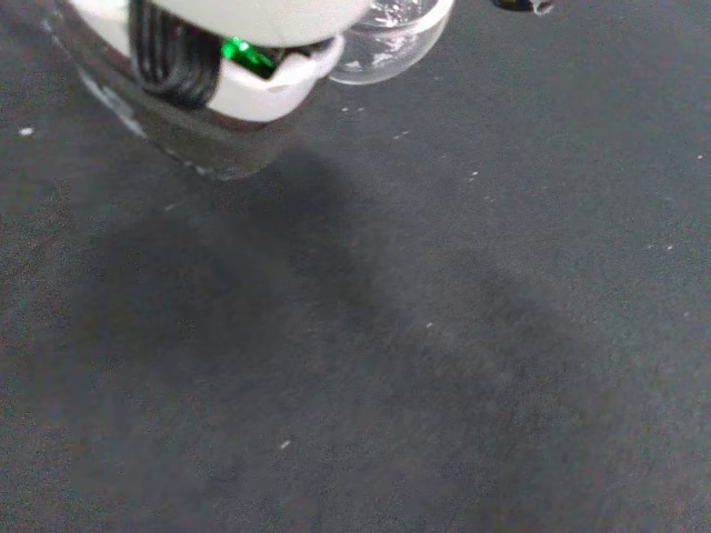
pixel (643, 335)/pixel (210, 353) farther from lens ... pixel (643, 335)
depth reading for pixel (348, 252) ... 148mm
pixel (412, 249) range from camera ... 158mm
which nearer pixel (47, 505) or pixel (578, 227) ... pixel (47, 505)
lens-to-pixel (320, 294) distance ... 138mm
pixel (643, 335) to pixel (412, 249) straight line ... 69mm
